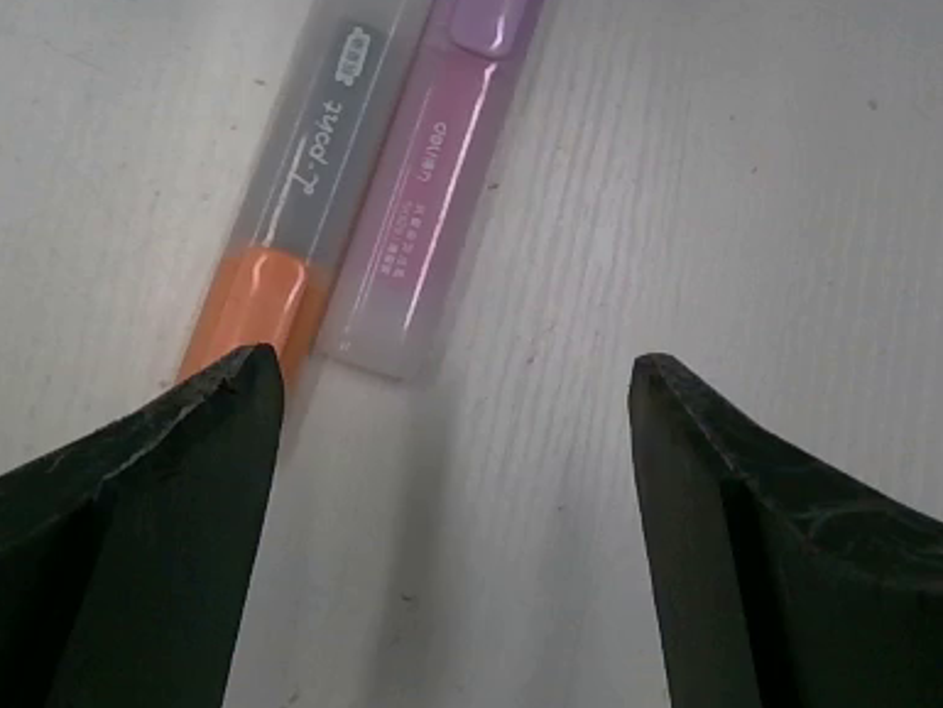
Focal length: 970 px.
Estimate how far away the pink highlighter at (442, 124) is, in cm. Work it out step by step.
Actual size ≈ 2.3 cm
Endpoints: (397, 110), (495, 141)
Size in pixels = √((495 - 397)² + (141 - 110)²) = 103 px
Distance = focal length · actual size / size in pixels = 970 · 2.3 / 103 = 21.7 cm
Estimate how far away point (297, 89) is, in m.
0.212
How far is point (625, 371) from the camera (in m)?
0.229
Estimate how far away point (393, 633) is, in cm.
21.3
